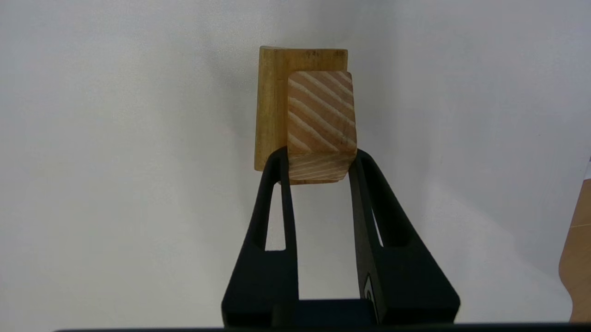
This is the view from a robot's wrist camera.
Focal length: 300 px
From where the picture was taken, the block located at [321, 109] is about 0.106 m away.
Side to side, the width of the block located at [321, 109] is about 0.024 m.
